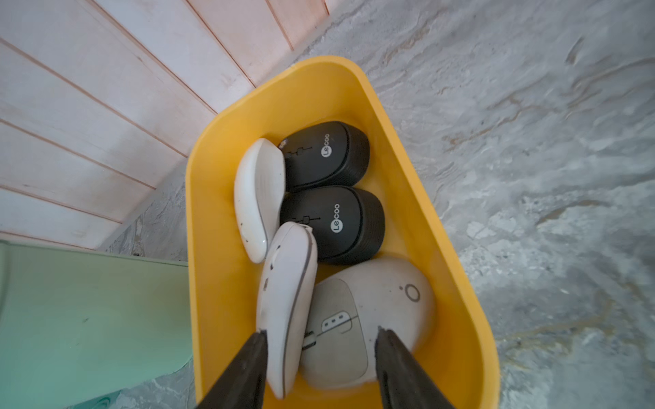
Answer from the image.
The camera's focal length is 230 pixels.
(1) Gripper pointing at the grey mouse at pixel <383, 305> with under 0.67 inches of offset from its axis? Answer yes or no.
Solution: no
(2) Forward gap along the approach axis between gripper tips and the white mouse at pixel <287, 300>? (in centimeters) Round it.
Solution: Roughly 3 centimeters.
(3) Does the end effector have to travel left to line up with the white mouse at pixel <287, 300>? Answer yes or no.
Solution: yes
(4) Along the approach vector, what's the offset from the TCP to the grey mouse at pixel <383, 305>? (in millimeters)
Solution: It's 33 millimeters.
